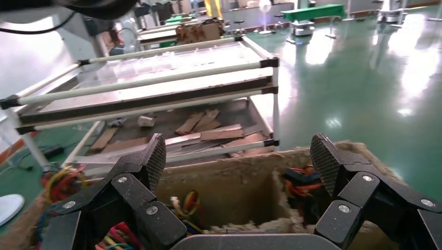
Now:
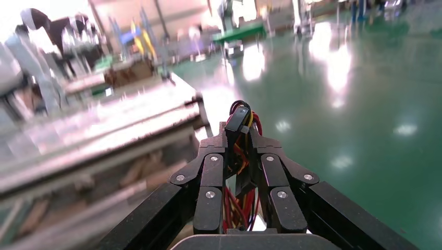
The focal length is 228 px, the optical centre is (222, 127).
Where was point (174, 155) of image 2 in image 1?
[228, 117]
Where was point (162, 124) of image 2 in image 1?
[233, 79]
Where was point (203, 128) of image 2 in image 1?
[271, 95]
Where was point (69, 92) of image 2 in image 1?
[142, 41]
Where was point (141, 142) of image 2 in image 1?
[211, 92]
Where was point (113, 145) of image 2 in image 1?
[185, 88]
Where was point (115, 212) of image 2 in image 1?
[169, 152]
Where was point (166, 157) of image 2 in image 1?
[220, 117]
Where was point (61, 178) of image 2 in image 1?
[138, 107]
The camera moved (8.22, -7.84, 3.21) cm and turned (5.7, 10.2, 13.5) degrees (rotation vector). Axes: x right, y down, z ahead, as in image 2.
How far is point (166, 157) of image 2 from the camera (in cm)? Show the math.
Same point in image 1: (220, 117)
Lens distortion: small
Without the rotation = (220, 117) rotated by (-5.7, -10.2, -13.5) degrees = (180, 145)
Disparity in x = 180 − 166 = 14 px
Pixels from centre = 180 − 222 = -42 px
Depth = (focal length × move right − pixels from centre × move ahead) ÷ disparity = (228 × 8.22 − (-42) × 3.21) ÷ 14 = (1874.16 − (-134.82)) ÷ 14 = 2008.98 ÷ 14 = 143.5 cm
